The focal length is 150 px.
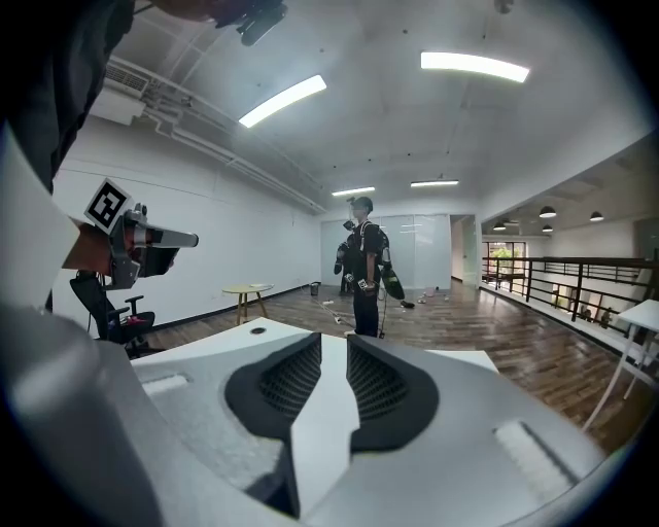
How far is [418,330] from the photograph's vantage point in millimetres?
1837

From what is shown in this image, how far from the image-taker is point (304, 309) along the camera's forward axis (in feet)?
9.314

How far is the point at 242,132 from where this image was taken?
6.594 ft

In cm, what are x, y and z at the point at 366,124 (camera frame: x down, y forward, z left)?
(-257.6, 229.3, -56.7)

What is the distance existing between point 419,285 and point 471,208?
2.687m

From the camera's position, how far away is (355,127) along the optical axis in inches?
94.05

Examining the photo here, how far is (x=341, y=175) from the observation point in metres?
3.888

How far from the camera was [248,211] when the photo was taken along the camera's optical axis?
282.6 cm

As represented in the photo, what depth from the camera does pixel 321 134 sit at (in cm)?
257.9

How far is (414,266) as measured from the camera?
4170mm

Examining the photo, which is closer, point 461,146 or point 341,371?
point 341,371

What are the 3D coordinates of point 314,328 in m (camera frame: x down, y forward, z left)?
(0.890, 2.058, 0.282)

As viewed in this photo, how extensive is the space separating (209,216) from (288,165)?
2.255 meters

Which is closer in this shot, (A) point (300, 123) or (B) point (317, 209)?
(A) point (300, 123)

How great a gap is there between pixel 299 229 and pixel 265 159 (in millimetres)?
2020

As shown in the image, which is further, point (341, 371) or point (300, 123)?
point (300, 123)

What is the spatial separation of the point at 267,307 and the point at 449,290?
4.416 metres
